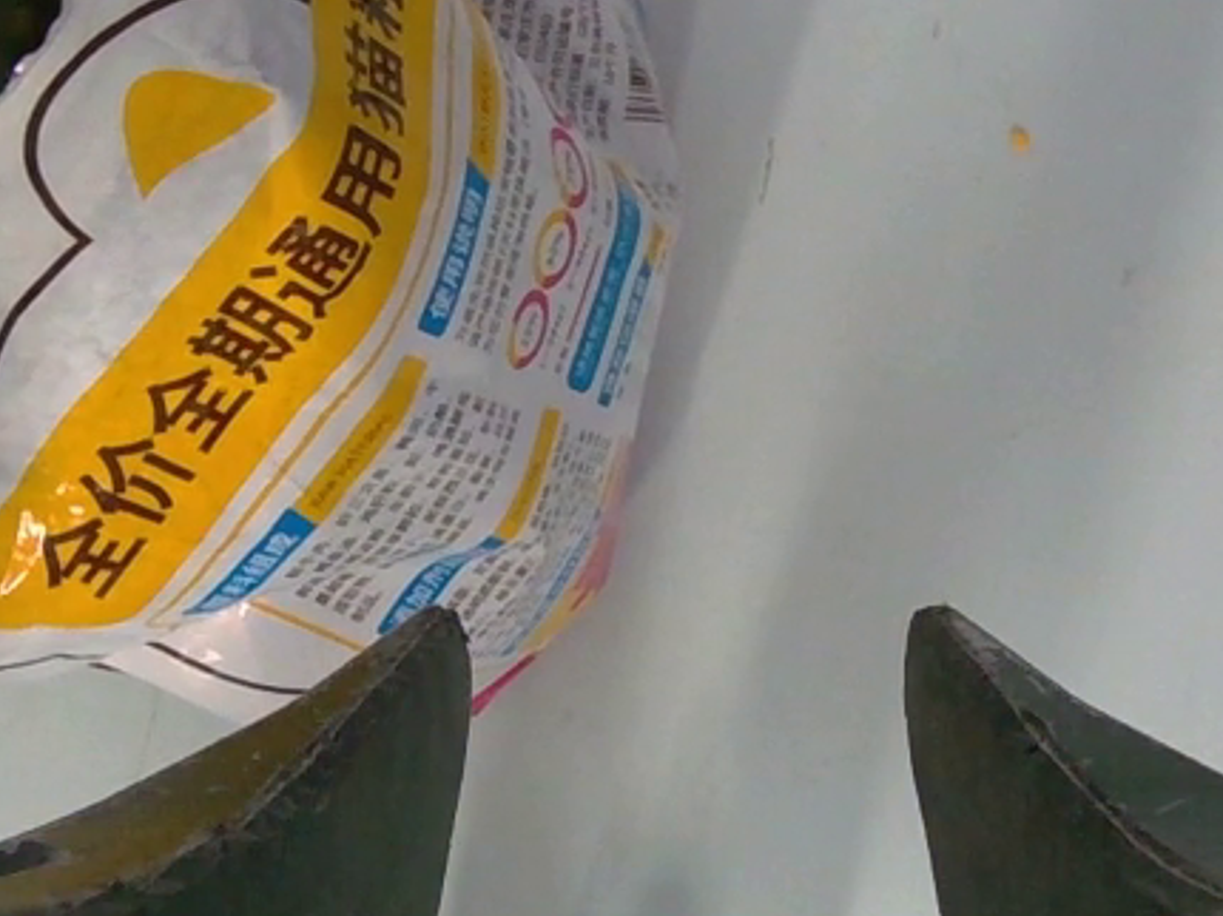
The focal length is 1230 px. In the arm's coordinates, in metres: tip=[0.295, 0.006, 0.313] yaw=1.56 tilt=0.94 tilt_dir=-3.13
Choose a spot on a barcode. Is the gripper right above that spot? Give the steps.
Barcode: pixel (647, 112)
Where the gripper would land: (715, 579)
Offset right in the image ≈ -0.015 m
Offset up in the image ≈ 0.129 m
Image right, in the arm's axes = (cos(yaw), sin(yaw)) = (cos(1.56), sin(1.56)) = (0.011, 1.000)
Image up, in the arm's axes = (-sin(yaw), cos(yaw)) = (-1.000, 0.011)
Move = offset right · image right + offset up · image up = -0.015 · (0.011, 1.000) + 0.129 · (-1.000, 0.011) = (-0.129, -0.014) m
Target = tip + move = (0.295, 0.006) + (-0.129, -0.014) = (0.166, -0.008) m
Length of the move = √((-0.129)² + (-0.014)²) = 0.130 m
Lined up (within 0.02 m)? 0.130 ≥ 0.02, so no
